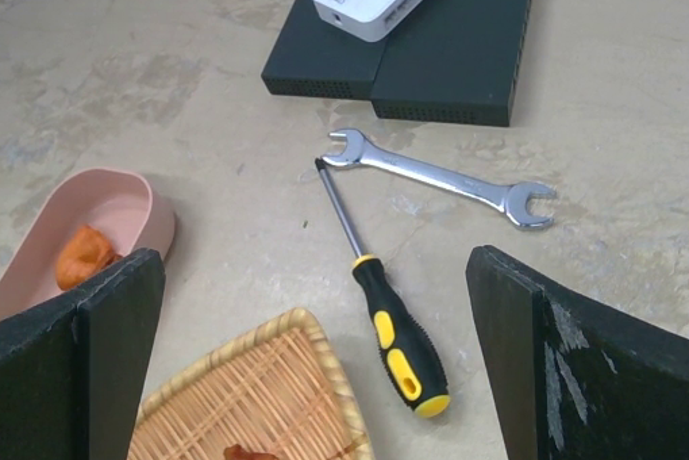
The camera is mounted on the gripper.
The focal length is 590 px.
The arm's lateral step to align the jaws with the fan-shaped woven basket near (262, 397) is 33 millimeters left.
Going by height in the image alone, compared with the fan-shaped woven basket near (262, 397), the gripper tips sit higher.
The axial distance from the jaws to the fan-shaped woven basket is 58 millimeters.
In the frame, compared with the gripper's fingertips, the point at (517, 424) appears lower.
